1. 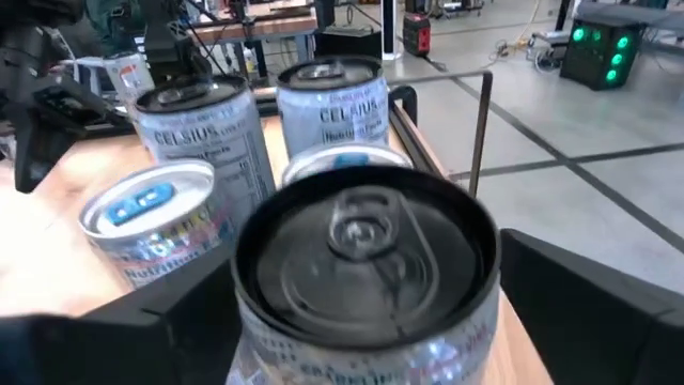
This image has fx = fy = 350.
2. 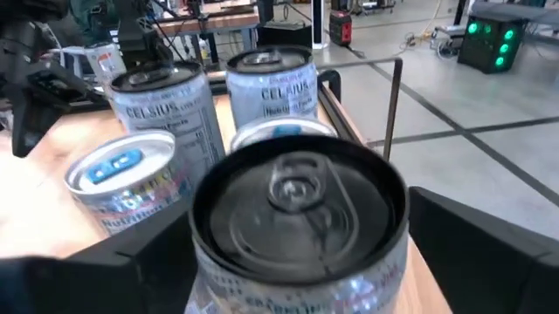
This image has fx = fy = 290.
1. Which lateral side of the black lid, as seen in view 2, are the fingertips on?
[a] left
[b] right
b
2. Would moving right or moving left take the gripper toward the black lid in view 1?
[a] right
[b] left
b
